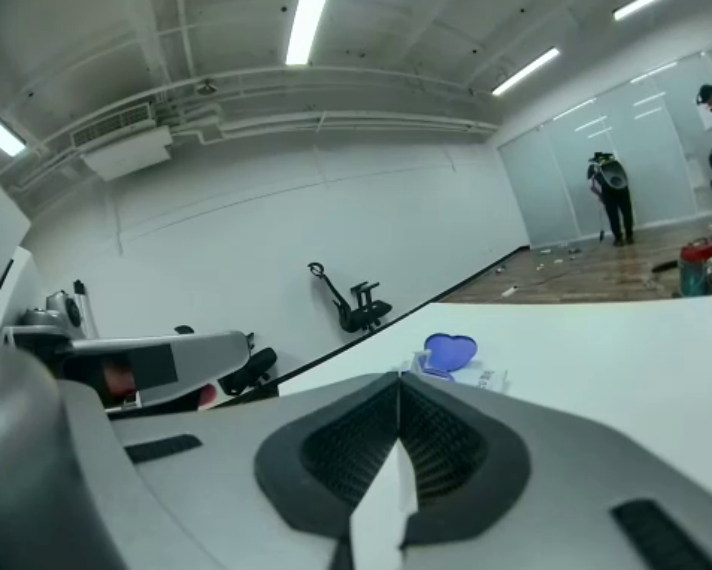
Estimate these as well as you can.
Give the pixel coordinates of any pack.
(475, 373)
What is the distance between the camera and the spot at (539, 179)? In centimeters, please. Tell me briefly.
Along the camera's viewing axis, the spot at (539, 179) is 300 centimetres out.
